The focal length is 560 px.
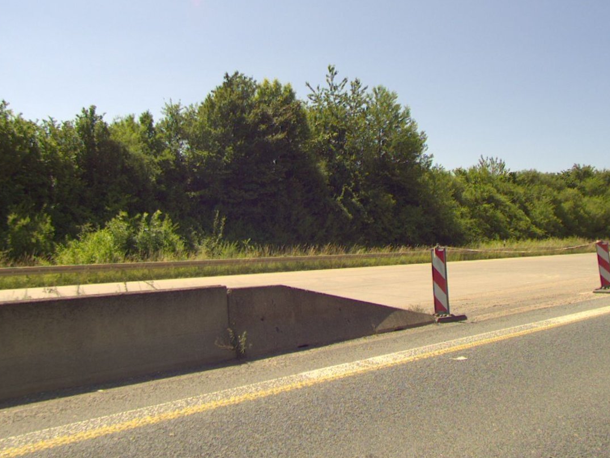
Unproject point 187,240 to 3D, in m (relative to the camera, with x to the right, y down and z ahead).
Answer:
(-6.90, 0.65, 32.49)

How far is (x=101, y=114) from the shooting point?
3195 centimetres

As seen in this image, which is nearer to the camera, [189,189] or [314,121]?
[189,189]

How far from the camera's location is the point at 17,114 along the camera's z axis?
27.5 m

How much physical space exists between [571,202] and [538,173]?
199 inches

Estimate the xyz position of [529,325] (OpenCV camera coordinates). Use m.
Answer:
(3.43, 1.42, 8.83)

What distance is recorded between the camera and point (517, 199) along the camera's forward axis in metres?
62.1

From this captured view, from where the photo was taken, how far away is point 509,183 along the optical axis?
2449 inches

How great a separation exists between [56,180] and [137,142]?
21.2ft

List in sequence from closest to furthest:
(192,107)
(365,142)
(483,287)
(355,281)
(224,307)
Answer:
(224,307) → (483,287) → (355,281) → (192,107) → (365,142)

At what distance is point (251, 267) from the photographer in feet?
95.0

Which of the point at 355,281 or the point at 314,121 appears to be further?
the point at 314,121

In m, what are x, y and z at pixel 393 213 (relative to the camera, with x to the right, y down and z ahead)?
(6.95, -1.13, 45.07)

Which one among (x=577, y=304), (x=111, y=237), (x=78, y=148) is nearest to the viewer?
(x=577, y=304)

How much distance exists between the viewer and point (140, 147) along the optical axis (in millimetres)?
35347

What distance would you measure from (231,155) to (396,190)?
17326mm

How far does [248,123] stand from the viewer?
36870 mm

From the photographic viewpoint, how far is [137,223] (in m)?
31.1

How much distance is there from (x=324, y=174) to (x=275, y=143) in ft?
18.6

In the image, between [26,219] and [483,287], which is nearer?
[483,287]

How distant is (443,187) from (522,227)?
46.0 ft

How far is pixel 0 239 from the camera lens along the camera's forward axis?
25.1m

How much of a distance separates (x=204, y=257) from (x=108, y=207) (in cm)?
756
